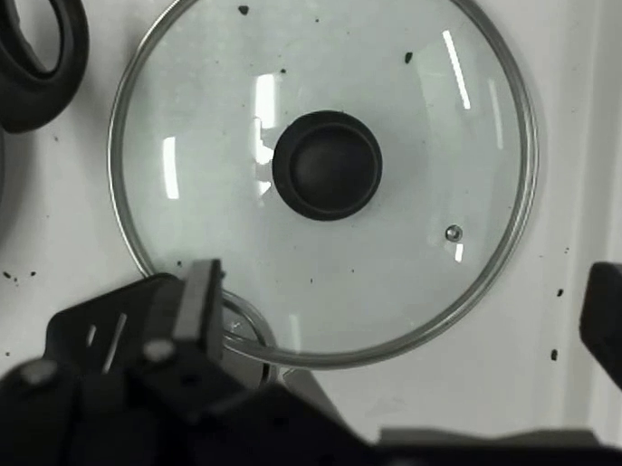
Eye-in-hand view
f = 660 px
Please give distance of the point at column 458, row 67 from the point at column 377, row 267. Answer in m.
0.127 m.

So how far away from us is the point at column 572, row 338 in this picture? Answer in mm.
423 mm.

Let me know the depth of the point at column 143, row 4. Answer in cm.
37.4 cm.

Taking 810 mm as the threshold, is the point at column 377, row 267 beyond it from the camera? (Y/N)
N.

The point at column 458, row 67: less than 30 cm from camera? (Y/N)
N.

